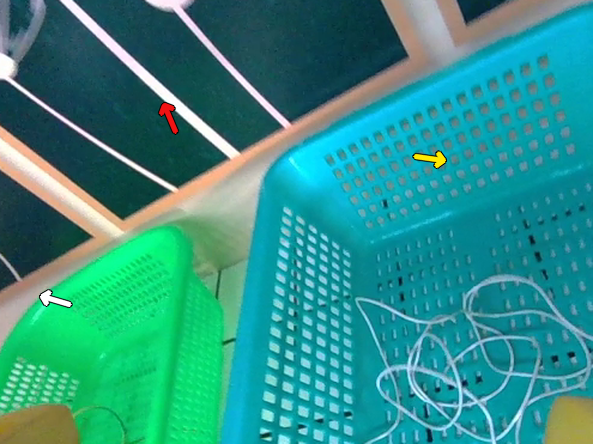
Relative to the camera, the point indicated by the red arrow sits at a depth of 384 millimeters.
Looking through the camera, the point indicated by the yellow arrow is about 359 millimeters away.
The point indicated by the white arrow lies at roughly 510 millimeters from the camera.
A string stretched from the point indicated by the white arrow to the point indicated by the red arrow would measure 275 millimeters.
